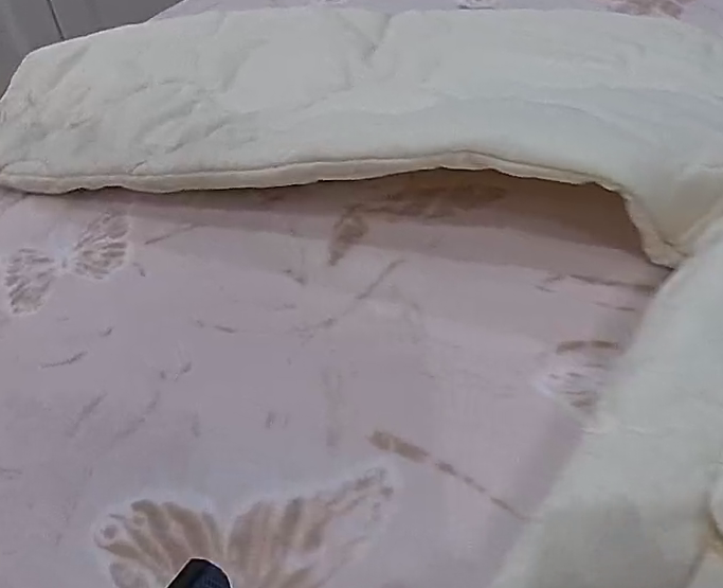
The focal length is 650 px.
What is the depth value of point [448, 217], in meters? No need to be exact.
Maybe 0.28 m.
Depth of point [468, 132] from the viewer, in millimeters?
Roughly 225 mm from the viewpoint.
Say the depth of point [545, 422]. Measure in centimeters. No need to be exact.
Roughly 21 cm.
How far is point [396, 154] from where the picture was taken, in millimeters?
Around 235 mm.
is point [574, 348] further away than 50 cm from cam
no
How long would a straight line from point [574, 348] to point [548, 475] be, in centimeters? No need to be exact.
Approximately 5 cm.
